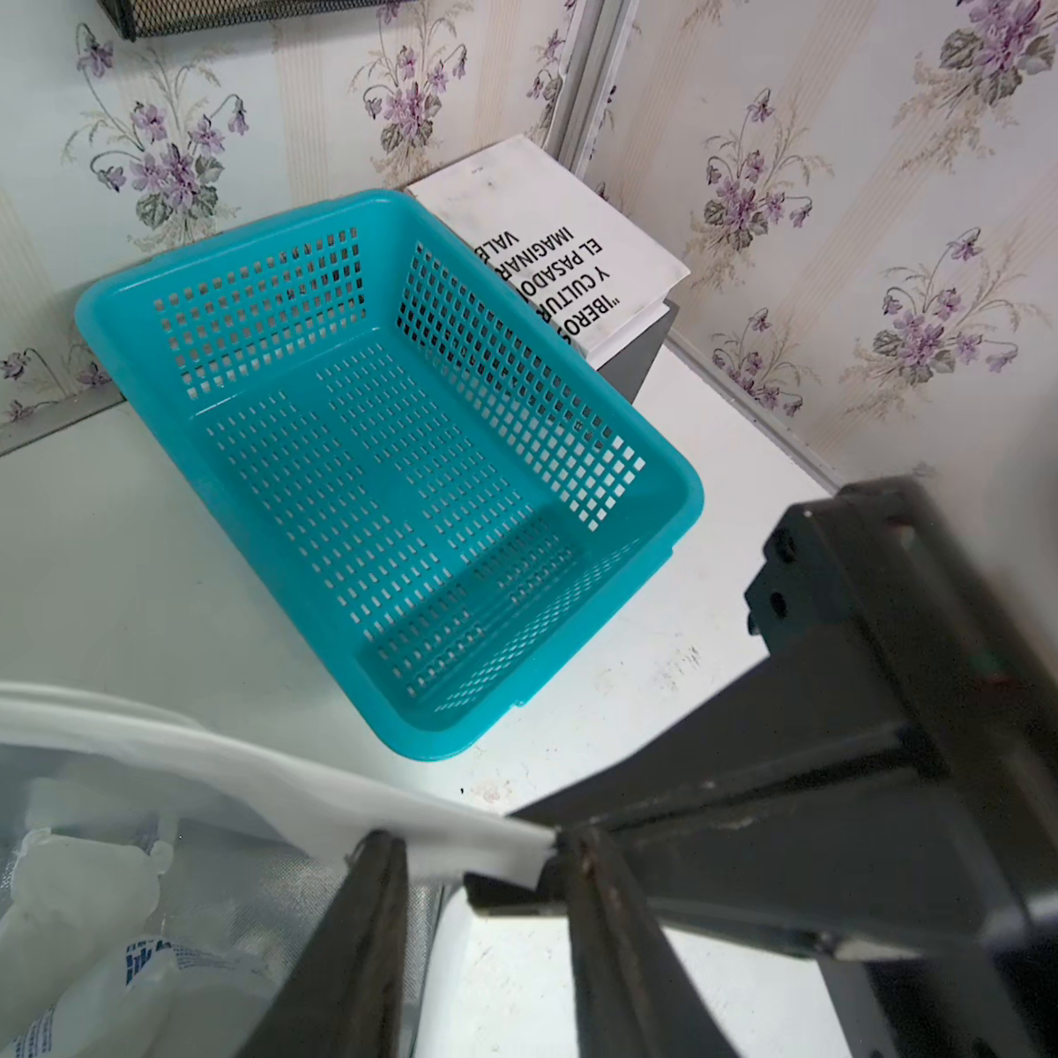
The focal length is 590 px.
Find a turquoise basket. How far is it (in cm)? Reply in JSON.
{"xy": [446, 494], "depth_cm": 47.2}
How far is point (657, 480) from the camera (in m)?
0.41
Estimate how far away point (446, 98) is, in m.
0.55
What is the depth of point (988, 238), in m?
0.48
